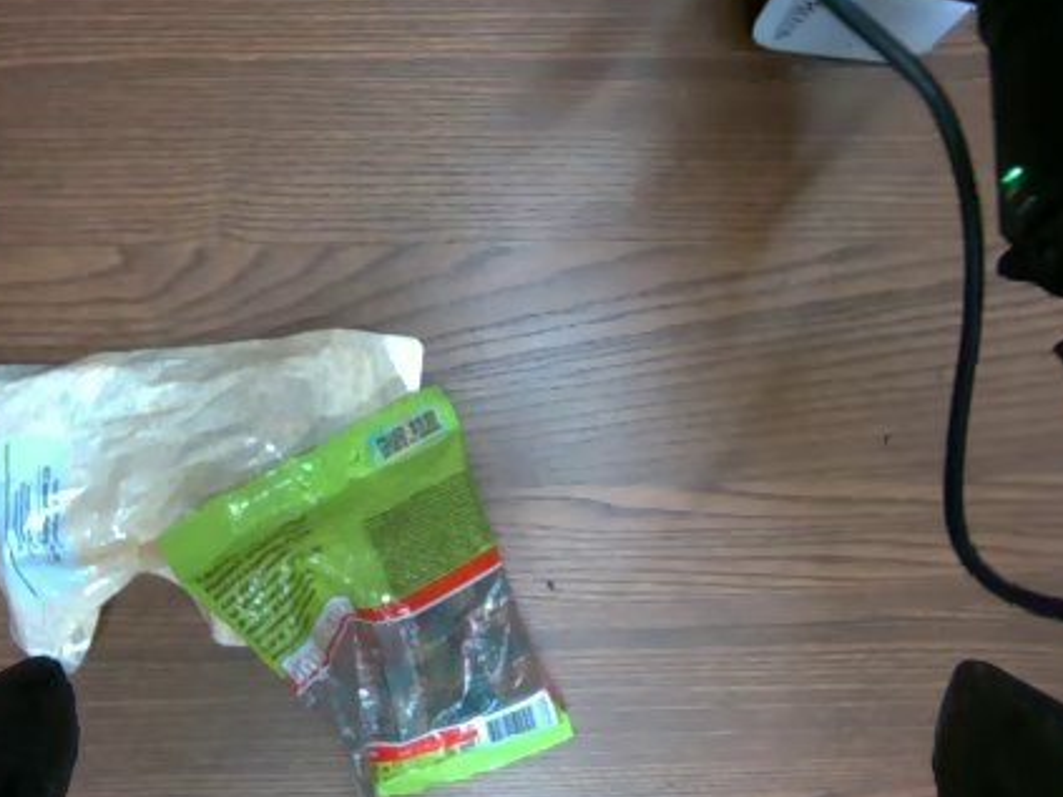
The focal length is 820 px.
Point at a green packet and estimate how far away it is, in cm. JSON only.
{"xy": [335, 556], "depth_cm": 36.2}
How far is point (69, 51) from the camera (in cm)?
38.7
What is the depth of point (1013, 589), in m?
0.422
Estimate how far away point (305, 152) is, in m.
0.395
